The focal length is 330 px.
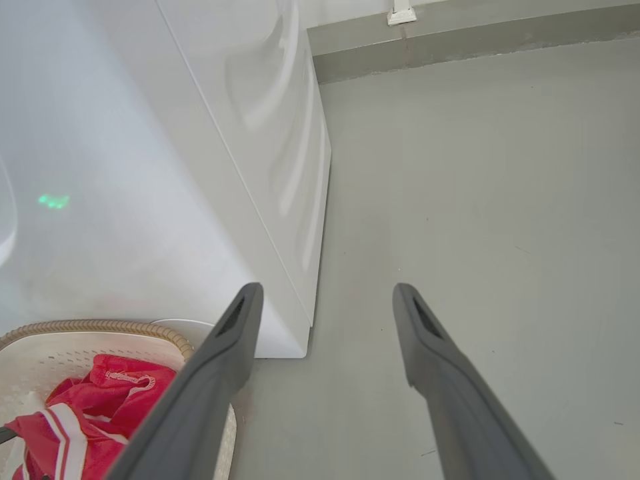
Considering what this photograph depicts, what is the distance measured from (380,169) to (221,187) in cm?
47.4

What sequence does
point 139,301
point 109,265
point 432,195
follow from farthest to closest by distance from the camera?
point 432,195
point 139,301
point 109,265

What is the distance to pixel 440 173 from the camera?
60.6 cm

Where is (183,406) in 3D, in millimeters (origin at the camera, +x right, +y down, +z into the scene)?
(-28, 33, 62)

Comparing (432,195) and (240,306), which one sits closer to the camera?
(240,306)

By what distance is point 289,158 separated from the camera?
0.385 m

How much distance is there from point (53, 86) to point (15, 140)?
5.1cm

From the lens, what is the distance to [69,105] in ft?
0.523

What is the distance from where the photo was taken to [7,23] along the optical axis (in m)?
0.132

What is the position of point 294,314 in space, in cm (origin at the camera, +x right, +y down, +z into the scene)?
(-2.9, 8.3, 35.9)

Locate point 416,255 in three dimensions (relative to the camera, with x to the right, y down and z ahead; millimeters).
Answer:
(144, 24, 493)

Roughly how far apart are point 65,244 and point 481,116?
2.436 ft

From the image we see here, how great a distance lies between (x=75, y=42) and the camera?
138mm

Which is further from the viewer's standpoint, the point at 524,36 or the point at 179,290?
the point at 524,36

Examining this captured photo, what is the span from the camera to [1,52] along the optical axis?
0.464ft

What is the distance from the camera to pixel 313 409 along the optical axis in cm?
37.4

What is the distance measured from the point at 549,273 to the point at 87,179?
506mm

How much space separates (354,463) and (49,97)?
389 mm

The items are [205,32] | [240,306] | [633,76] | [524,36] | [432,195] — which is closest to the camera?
[240,306]

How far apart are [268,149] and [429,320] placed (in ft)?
0.865

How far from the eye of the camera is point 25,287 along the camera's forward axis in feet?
0.996

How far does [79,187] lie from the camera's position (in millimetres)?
199

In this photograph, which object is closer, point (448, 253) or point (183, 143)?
point (183, 143)
